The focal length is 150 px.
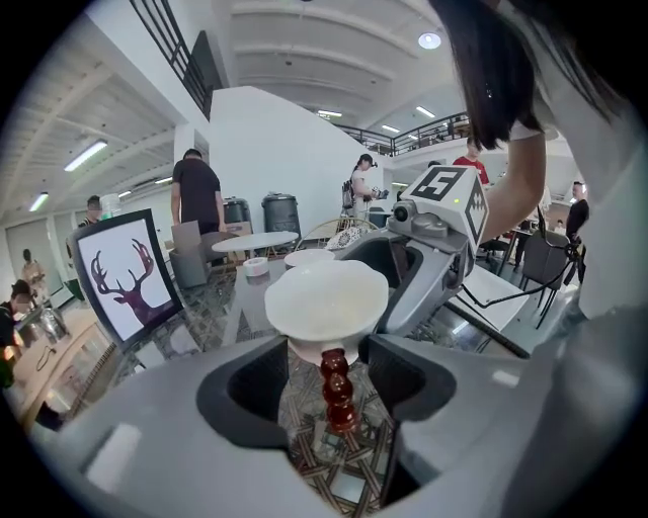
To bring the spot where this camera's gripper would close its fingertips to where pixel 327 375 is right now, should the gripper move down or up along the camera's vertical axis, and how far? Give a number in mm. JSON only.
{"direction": "down", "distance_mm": 29}

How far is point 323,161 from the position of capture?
2.730 meters

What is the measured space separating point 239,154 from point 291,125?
1.103 metres

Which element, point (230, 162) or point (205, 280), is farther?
point (230, 162)

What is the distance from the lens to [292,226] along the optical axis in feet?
8.006

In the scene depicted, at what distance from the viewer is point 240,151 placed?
2172 millimetres

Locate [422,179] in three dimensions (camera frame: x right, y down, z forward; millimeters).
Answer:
(121, -101, 159)

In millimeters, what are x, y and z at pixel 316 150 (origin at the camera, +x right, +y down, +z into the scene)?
(-188, -2167, 2617)

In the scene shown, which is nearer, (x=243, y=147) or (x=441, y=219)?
(x=441, y=219)

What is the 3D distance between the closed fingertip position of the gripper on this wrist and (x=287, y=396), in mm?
103

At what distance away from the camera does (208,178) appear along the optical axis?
1.124 meters

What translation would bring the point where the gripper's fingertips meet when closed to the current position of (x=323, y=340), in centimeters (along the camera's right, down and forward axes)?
(-1.0, 0.2, -1.1)

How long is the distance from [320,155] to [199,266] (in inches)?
124.22

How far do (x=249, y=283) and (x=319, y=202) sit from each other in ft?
9.447

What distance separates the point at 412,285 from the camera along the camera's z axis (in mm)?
109

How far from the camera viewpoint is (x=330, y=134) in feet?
8.516

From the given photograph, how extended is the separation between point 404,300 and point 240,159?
10.543 ft

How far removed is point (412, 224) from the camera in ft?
0.502

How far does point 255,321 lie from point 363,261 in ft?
0.647

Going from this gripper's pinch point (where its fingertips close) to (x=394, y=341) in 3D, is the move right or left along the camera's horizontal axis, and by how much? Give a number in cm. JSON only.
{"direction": "right", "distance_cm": 3.6}

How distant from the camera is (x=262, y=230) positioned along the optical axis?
8.871ft

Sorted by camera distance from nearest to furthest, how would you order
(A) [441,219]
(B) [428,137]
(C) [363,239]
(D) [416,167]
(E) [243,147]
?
(A) [441,219] < (C) [363,239] < (E) [243,147] < (B) [428,137] < (D) [416,167]

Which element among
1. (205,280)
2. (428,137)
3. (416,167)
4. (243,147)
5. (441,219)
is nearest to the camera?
(441,219)

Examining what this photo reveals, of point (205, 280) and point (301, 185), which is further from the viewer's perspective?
point (301, 185)

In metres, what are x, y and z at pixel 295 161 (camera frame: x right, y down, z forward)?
(-0.580, -1.870, 2.556)

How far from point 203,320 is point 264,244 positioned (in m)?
0.483

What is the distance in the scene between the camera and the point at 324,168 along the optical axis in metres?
2.784
